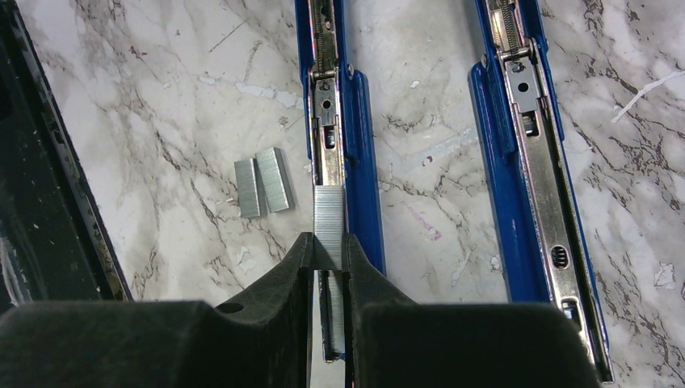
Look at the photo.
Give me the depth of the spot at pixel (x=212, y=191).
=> about 213 mm
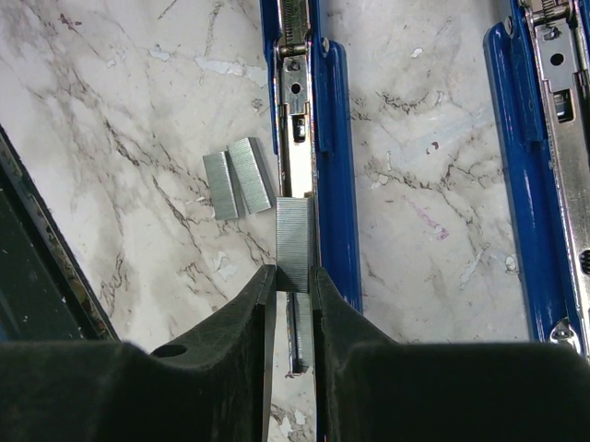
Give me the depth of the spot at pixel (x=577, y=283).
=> about 138 mm
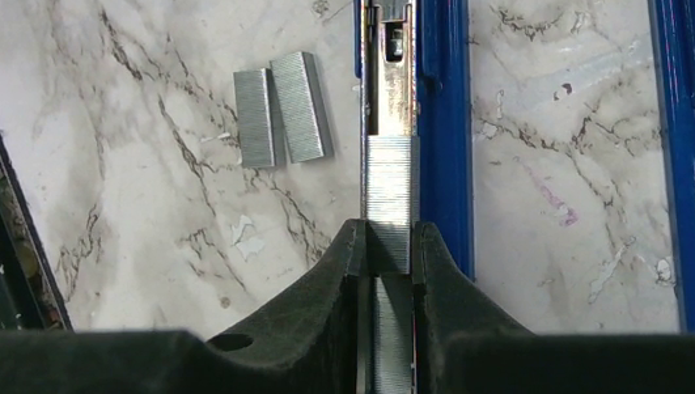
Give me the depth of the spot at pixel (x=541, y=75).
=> about 164 mm
